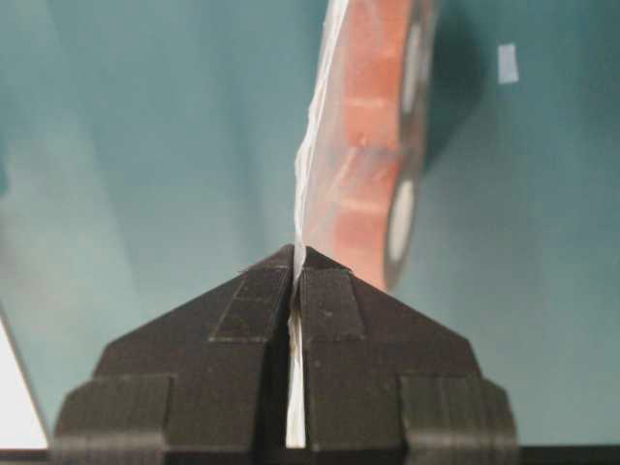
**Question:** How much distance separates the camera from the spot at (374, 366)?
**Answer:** around 8.2 cm

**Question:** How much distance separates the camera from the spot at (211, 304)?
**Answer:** around 10.8 cm

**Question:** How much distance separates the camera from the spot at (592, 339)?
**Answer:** around 35.2 cm

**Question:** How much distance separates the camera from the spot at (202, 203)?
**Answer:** around 38.2 cm

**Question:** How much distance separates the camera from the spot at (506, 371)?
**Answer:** around 37.3 cm

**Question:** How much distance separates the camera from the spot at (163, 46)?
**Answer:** around 35.1 cm

